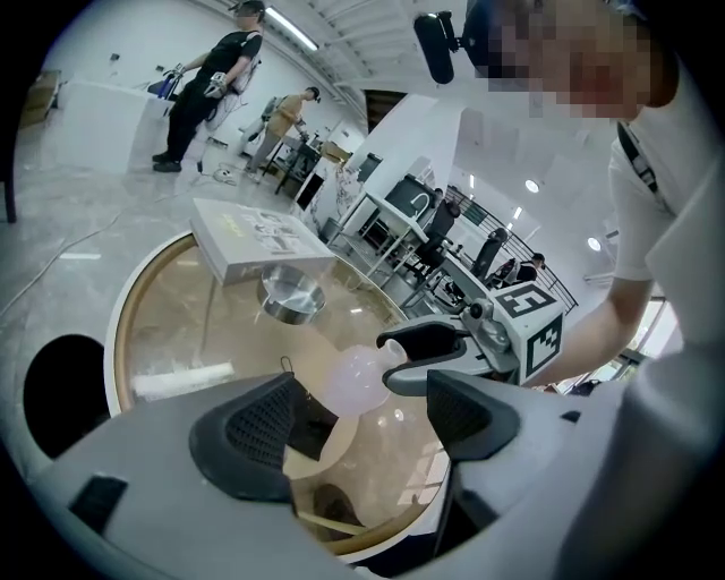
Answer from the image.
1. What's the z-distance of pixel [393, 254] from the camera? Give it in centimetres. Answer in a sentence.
The camera is separated from pixel [393, 254] by 222.9 centimetres.
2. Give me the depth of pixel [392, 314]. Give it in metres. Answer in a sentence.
In this image, the depth of pixel [392, 314] is roughly 0.525 metres.
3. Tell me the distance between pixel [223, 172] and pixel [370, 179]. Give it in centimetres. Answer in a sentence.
The straight-line distance between pixel [223, 172] and pixel [370, 179] is 188.4 centimetres.
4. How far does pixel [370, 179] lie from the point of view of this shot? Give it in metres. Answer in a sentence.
The distance between the lens and pixel [370, 179] is 1.918 metres.
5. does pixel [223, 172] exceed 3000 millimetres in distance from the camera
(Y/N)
N
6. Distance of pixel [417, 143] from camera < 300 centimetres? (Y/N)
Y
